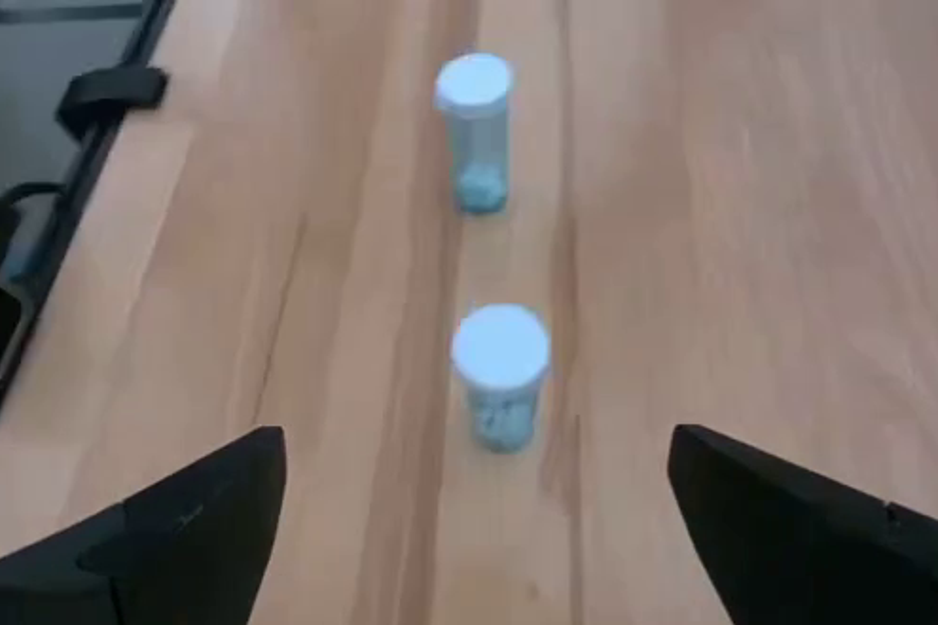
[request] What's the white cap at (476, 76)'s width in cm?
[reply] 2.6 centimetres.
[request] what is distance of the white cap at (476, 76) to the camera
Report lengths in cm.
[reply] 21.3 centimetres.
